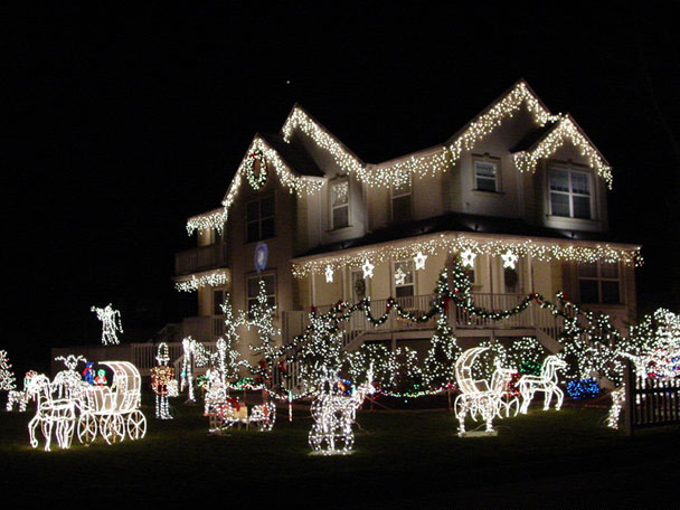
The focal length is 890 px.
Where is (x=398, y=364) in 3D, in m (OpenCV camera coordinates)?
(1.61, 3.00, 24.63)

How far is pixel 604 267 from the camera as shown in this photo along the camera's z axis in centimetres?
3110

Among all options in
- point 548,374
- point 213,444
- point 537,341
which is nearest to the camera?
point 213,444

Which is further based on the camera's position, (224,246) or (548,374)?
(224,246)

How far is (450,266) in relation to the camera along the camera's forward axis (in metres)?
26.1

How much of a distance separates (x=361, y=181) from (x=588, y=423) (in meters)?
14.5

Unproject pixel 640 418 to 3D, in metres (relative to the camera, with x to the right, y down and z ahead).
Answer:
(5.40, 2.95, 16.23)

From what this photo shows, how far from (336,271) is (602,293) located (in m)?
9.16

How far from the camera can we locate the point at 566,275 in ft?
97.4

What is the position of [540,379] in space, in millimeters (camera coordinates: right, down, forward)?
(4701, 2923, 21084)

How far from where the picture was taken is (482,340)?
26.6 meters

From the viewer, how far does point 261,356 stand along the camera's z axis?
3257cm

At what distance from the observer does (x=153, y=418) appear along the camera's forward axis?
2118cm

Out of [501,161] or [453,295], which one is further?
[501,161]

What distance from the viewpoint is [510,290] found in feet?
93.8

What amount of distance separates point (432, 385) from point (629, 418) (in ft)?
26.6

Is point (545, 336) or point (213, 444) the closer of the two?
point (213, 444)

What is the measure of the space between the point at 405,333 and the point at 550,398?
4806mm

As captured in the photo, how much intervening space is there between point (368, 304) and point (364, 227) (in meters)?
4.92

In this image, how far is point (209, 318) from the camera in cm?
3485

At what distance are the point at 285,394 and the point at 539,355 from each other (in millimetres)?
7290

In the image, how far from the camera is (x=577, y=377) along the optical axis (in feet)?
78.2

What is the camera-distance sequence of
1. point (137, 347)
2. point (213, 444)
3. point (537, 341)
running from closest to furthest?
point (213, 444) → point (537, 341) → point (137, 347)
